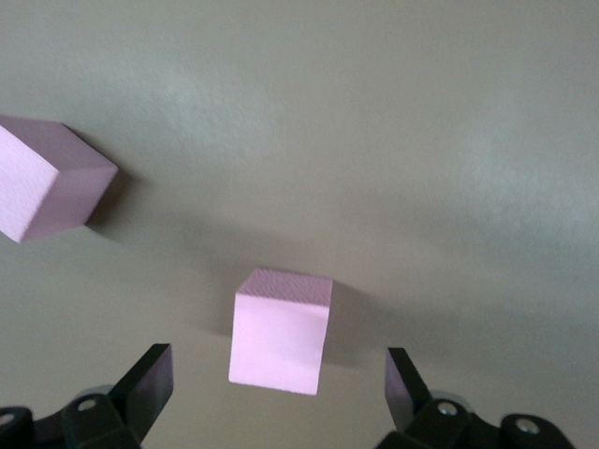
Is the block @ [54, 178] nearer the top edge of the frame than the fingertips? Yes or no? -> Yes
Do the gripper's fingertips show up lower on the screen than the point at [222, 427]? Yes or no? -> No
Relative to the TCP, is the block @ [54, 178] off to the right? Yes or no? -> No
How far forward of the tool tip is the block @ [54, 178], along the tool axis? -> About 7.0 cm
